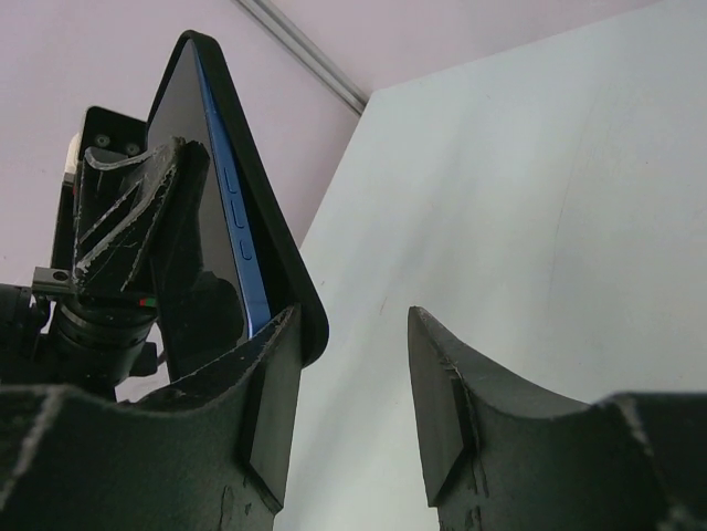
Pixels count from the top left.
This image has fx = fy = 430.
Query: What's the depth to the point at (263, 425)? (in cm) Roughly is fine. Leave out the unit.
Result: 9
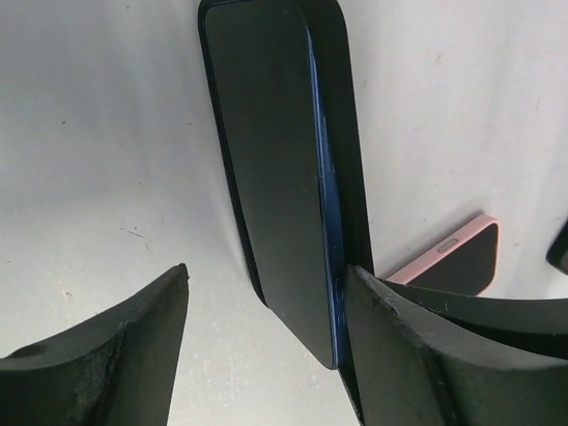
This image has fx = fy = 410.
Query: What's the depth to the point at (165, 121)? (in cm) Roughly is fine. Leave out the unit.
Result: 16
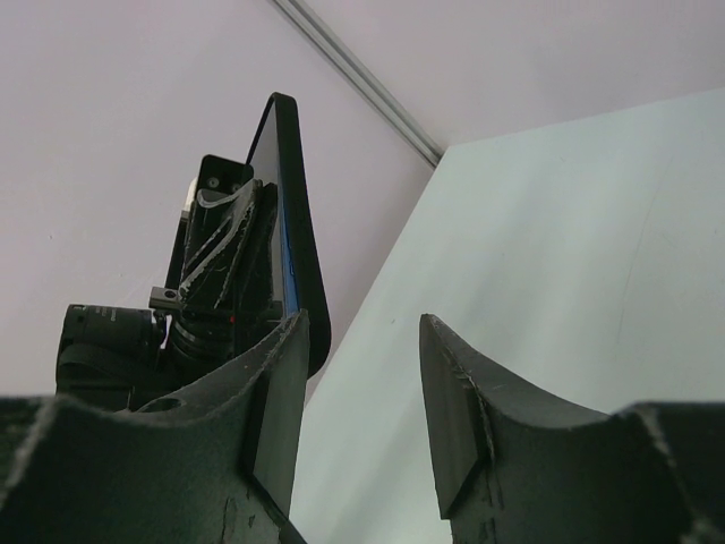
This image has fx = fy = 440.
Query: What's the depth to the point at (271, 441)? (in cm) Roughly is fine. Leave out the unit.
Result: 9
